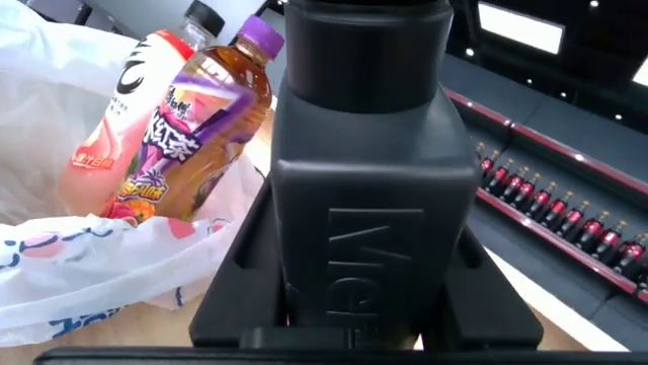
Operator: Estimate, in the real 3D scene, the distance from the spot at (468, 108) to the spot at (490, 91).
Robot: 25.7 centimeters
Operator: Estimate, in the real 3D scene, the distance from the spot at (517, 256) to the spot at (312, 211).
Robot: 217.0 centimeters
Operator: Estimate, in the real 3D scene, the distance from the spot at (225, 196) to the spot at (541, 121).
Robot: 228.1 centimeters
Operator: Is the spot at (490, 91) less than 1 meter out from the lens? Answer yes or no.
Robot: no
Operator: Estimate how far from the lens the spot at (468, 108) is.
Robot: 214.2 centimeters
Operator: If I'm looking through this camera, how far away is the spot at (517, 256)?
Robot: 187.1 centimeters
